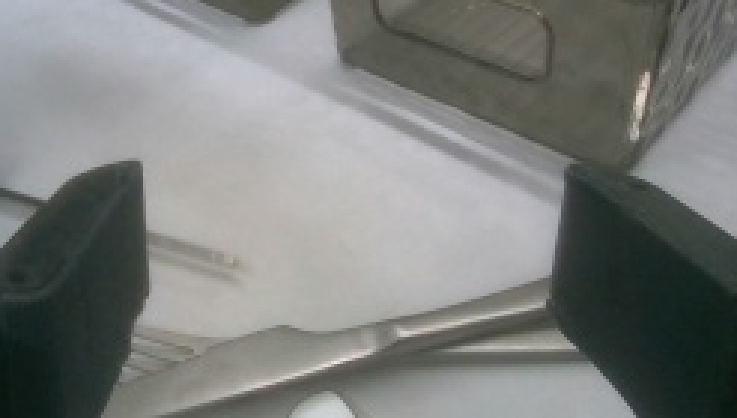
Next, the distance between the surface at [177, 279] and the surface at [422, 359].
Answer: 10 cm.
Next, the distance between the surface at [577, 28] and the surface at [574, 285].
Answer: 14 cm.
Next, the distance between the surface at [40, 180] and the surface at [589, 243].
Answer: 27 cm.
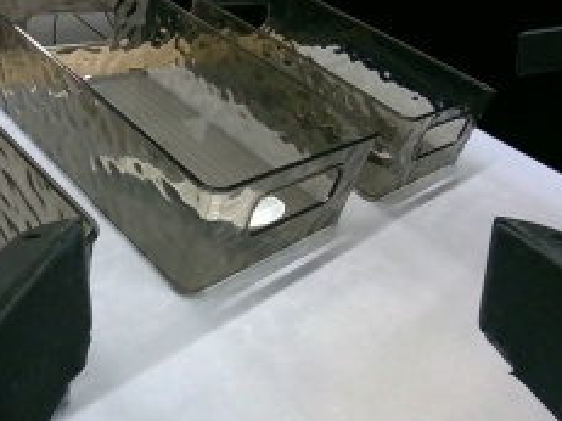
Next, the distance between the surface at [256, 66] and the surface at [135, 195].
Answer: 17 cm.
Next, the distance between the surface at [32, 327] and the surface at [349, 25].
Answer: 55 cm.
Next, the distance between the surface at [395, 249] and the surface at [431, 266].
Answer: 3 cm.
